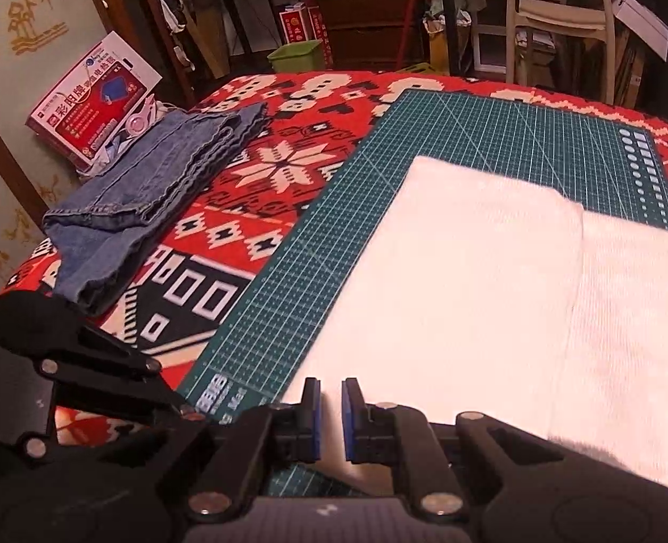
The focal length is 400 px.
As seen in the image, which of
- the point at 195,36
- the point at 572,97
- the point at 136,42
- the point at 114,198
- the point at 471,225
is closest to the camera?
the point at 471,225

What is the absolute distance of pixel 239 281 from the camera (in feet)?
0.90

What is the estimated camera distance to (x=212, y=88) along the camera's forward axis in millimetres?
2134

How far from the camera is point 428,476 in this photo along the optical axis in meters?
0.06

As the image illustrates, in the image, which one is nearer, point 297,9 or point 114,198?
point 114,198

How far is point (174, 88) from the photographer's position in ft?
5.86

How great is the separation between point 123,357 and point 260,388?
0.268ft

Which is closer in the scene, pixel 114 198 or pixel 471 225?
pixel 471 225

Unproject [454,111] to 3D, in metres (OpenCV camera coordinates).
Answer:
(0.129, -0.172, 0.386)

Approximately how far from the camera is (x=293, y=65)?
5.364ft

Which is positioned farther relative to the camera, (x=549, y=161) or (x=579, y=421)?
(x=549, y=161)

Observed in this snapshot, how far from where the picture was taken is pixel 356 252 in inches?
10.57

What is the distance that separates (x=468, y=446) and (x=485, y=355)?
0.364 ft

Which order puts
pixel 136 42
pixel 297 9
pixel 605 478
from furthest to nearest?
pixel 297 9
pixel 136 42
pixel 605 478

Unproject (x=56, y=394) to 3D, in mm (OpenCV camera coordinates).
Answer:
(-108, 46, 120)

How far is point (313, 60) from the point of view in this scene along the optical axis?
163.2cm

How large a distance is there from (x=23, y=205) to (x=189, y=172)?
1302 millimetres

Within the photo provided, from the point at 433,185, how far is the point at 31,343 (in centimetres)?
24.2

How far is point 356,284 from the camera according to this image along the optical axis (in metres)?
0.22

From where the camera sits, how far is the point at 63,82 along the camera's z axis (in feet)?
3.59

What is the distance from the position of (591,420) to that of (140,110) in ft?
5.53

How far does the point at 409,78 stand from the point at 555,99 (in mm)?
192

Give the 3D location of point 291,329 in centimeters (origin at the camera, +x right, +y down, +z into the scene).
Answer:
(-2.6, 3.5, 23.5)
